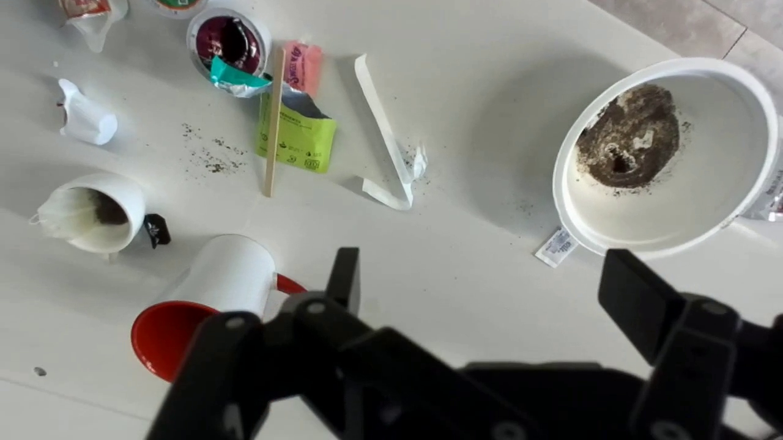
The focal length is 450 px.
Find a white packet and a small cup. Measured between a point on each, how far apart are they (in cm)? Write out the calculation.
White packet: pixel (382, 123), depth: about 36.0 cm
Small cup: pixel (131, 196), depth: about 36.1 cm
Difference in the image plane: about 20.9 cm
Depth difference = 36.1 - 36.0 = 0.1 cm
Distance = sqrt(difference in the image plane^2 + depth difference^2) = sqrt(20.9^2 + 0.1^2) = 20.9 cm
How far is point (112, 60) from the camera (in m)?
0.337
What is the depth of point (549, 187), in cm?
38.7
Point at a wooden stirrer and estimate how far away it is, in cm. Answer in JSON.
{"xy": [273, 140], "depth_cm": 34.7}
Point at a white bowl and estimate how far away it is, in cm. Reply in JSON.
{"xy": [565, 184], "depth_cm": 33.1}
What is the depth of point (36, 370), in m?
0.500
